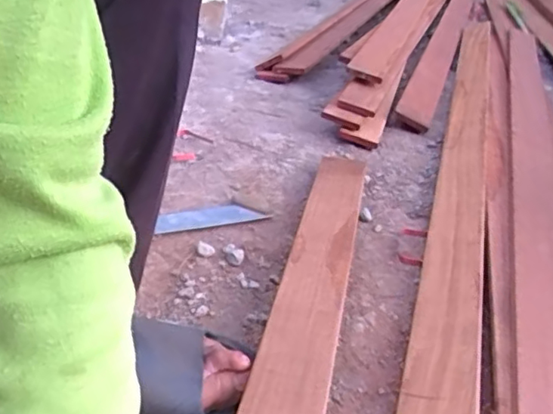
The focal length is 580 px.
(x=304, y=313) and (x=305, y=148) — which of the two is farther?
(x=305, y=148)

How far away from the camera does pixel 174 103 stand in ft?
1.317

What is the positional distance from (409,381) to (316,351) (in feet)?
0.285

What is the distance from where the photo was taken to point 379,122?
0.955 m

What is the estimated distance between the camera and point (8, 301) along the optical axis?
236mm

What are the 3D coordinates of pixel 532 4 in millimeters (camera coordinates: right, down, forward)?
(901, -710, 1963)

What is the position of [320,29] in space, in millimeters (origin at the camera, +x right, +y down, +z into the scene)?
(100, -399, 1287)

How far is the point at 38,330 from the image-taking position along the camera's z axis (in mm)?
236

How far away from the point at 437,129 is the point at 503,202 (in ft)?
0.946

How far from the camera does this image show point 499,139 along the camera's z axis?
2.954ft

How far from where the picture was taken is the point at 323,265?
0.604 meters

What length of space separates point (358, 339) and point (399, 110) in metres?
0.510

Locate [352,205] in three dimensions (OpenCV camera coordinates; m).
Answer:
(0.095, -0.002, 0.719)

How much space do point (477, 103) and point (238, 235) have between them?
1.871 feet

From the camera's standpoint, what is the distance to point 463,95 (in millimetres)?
1087

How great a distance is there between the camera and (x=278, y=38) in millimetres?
1344

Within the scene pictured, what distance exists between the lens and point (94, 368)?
0.243 metres

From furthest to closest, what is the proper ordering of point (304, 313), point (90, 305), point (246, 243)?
point (246, 243), point (304, 313), point (90, 305)

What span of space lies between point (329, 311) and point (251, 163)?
35.1 cm

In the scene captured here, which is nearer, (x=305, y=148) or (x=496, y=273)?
(x=496, y=273)

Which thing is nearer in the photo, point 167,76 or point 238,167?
point 167,76

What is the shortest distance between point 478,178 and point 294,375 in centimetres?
45.2

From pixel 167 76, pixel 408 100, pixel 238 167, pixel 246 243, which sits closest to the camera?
pixel 167 76
